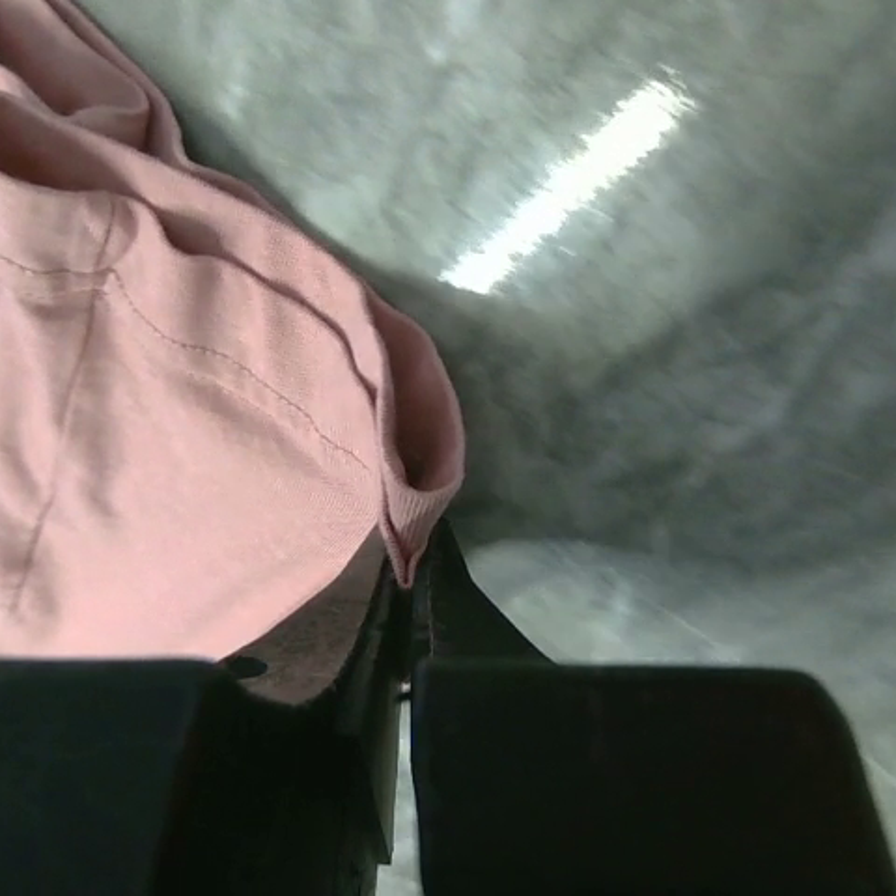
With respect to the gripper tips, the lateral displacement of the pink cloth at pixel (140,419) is 0.066 meters to the left.
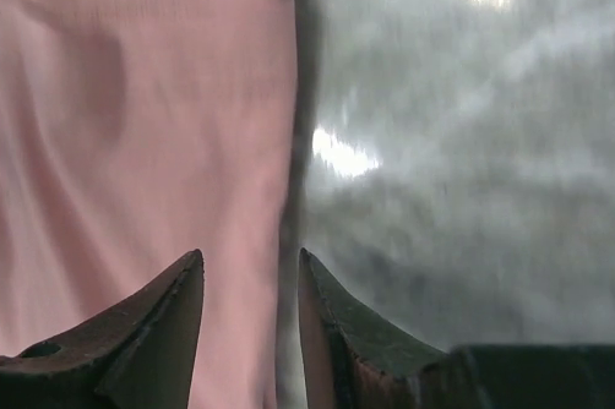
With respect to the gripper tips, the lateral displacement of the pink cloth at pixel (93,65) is 0.059 meters to the left.
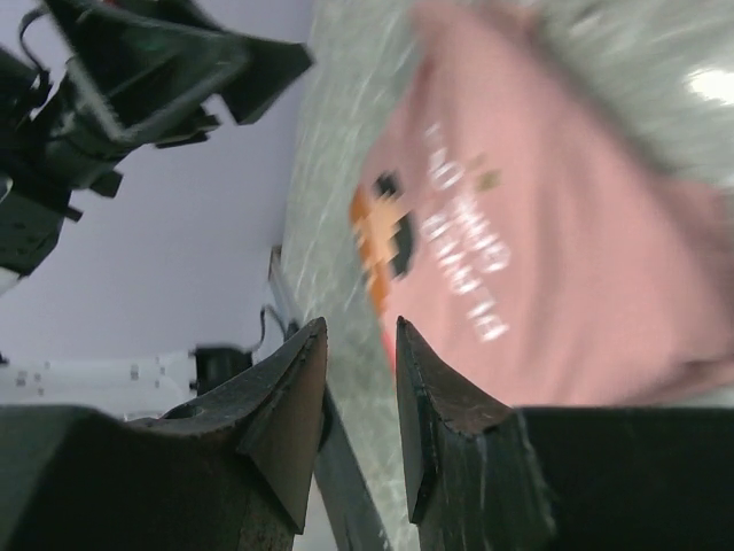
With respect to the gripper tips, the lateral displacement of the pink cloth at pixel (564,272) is 0.085 meters to the right.
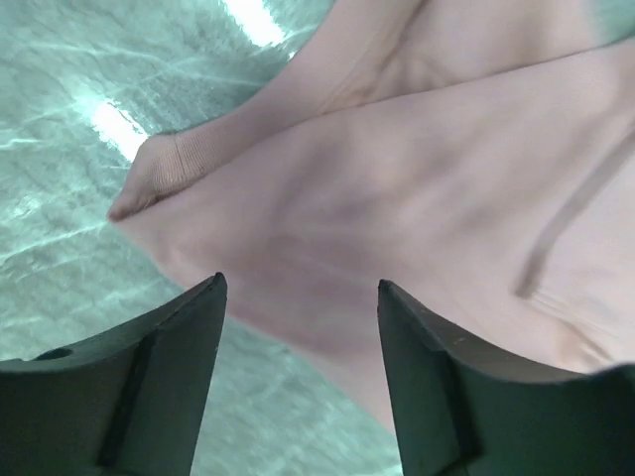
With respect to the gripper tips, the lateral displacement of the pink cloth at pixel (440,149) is 0.065 meters to the right.
